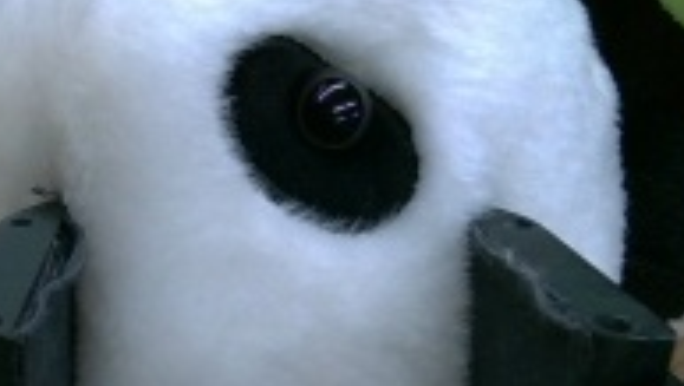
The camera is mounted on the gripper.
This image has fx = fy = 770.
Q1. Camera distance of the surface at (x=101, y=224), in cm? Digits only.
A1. 8.1

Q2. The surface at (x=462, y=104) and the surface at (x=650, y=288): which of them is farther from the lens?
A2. surface at (x=650, y=288)

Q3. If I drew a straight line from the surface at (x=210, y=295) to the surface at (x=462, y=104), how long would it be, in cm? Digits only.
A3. 3.6

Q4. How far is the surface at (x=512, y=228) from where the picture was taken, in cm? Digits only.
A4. 9.0

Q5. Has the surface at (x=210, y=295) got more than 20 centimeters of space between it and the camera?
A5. no

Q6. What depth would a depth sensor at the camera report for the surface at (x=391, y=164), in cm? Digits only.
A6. 8.9

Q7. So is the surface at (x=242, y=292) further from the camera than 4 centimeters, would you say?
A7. yes

